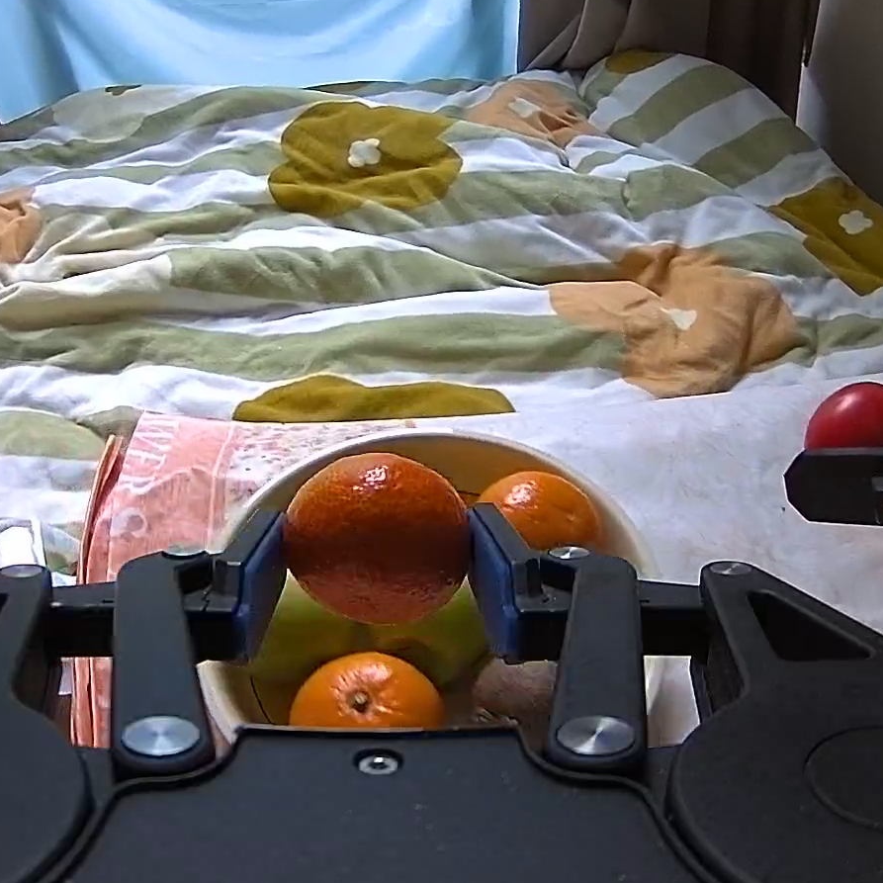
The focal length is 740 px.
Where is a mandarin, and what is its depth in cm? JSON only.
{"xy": [376, 529], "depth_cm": 13.5}
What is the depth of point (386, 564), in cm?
13.5
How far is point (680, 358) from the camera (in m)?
0.70
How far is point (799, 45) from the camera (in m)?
1.23
